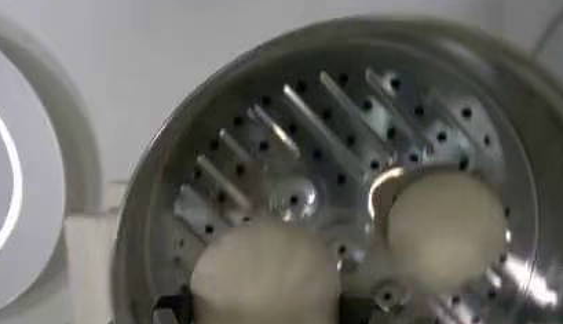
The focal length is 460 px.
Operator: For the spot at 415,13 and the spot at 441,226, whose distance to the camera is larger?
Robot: spot at 415,13
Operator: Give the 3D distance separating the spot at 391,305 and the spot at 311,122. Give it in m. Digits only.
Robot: 0.15
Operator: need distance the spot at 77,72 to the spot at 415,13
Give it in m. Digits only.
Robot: 0.33
